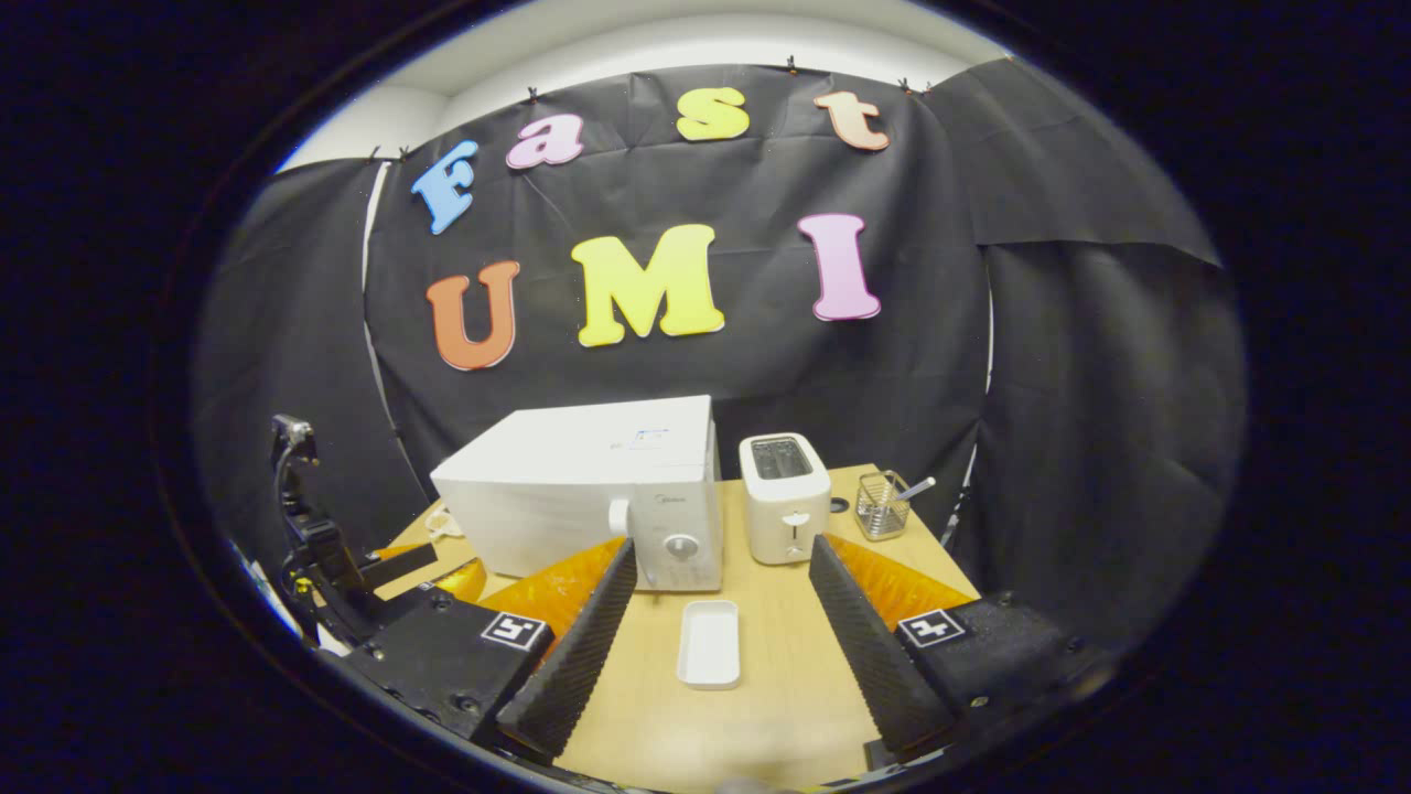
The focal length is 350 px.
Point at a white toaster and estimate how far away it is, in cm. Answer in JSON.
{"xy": [785, 497], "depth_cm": 46.5}
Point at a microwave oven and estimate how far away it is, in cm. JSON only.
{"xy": [585, 484], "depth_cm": 38.7}
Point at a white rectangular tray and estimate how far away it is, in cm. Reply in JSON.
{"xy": [708, 644], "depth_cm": 35.1}
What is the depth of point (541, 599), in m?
0.087
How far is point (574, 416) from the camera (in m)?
0.616
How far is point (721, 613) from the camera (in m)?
0.399
